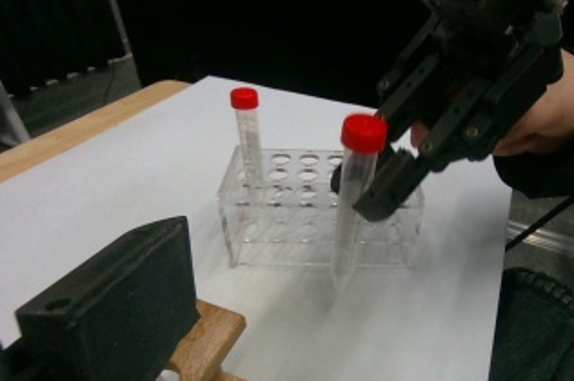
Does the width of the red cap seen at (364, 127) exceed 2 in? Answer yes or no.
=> no
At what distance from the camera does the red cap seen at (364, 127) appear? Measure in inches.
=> The camera is separated from the red cap seen at (364, 127) by 7.2 in.
